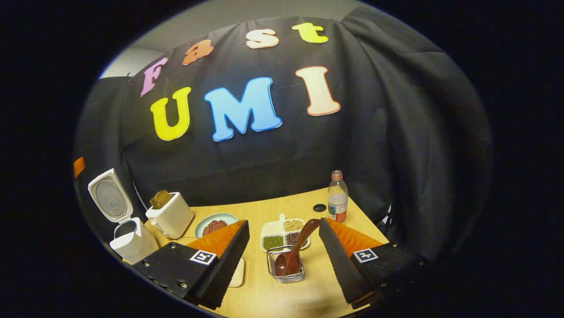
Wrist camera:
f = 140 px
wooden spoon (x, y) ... (293, 254)
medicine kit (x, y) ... not in frame
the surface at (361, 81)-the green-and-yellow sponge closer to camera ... no green-and-yellow sponge visible
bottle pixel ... (338, 197)
